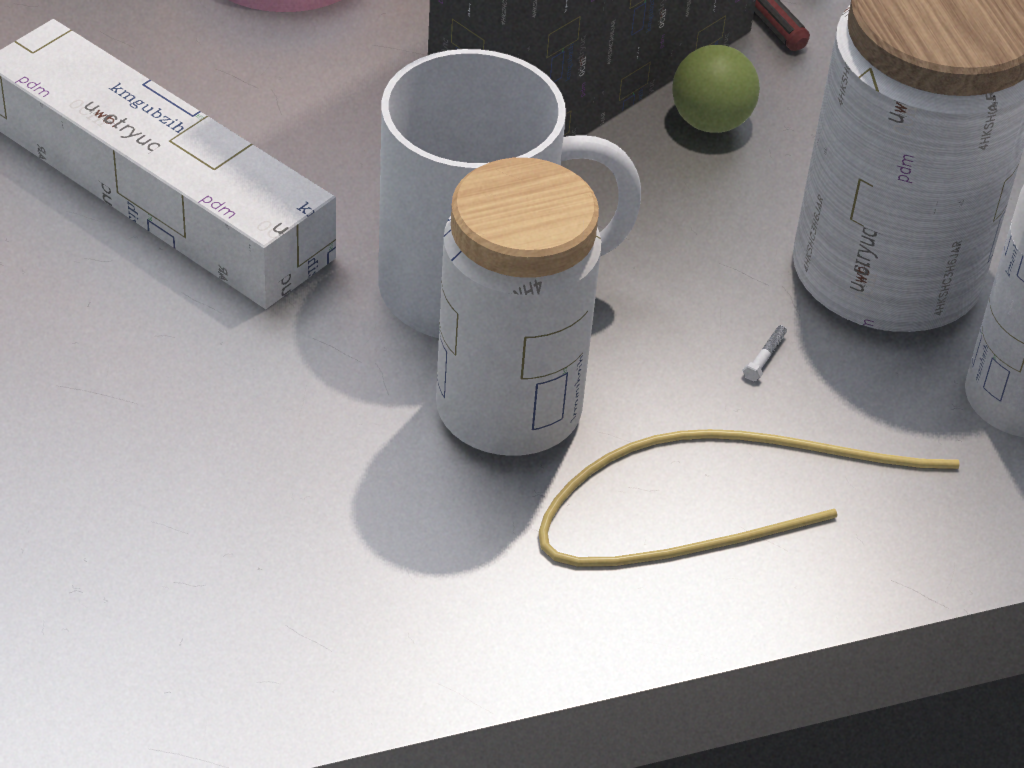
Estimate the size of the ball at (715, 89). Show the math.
Real size: about 4.2 cm
Endpoints: (685, 120), (746, 58)
Size in pixels = sqrt((746 - 685)^2 + (120 - 58)^2) = 87 px
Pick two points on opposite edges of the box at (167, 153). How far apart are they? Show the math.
Real size: about 5.8 cm
Endpoints: (126, 215), (196, 110)
Size in pixels = sqrt((196 - 126)^2 + (215 - 110)^2) = 126 px
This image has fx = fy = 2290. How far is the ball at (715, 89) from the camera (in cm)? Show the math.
Depth = focal length * real size / size in pixels = 2290 * 4.2 / 87 = 110.6 cm
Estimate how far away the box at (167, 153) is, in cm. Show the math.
Depth = focal length * real size / size in pixels = 2290 * 5.8 / 126 = 105.4 cm
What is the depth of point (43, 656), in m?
0.894
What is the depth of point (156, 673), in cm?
89.1
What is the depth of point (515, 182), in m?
0.918
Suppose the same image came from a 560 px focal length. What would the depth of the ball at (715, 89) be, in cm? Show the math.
Depth = focal length * real size / size in pixels = 560 * 4.2 / 87 = 27.0 cm
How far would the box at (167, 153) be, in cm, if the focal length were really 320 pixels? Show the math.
Depth = focal length * real size / size in pixels = 320 * 5.8 / 126 = 14.7 cm
